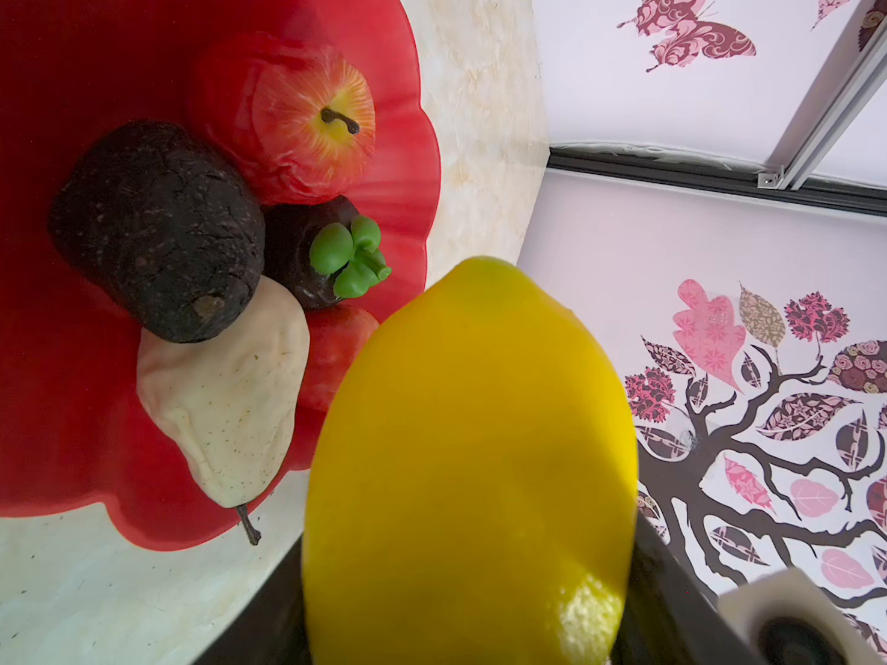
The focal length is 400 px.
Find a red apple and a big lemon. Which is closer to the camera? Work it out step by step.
Red apple: at (277, 98), depth ≈ 14.8 cm
Big lemon: at (490, 416), depth ≈ 6.8 cm
Comparison: 6.8 < 14.8
Answer: big lemon
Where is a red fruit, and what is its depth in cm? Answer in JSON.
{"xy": [341, 328], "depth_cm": 22.6}
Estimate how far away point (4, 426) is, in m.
0.114
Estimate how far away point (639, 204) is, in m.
0.782
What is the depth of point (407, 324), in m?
0.078
